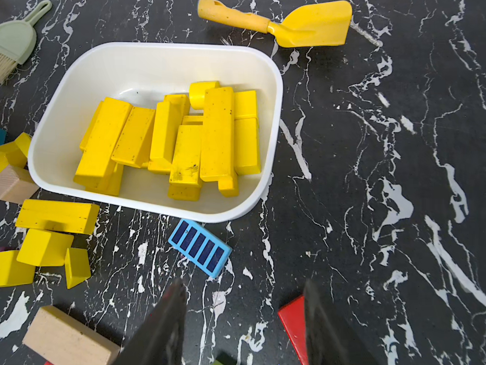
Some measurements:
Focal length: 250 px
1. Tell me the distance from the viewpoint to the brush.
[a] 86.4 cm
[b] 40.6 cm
[b] 40.6 cm
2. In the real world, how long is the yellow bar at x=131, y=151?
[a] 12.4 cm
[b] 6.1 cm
[b] 6.1 cm
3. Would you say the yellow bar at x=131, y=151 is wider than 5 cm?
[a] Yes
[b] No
[b] No
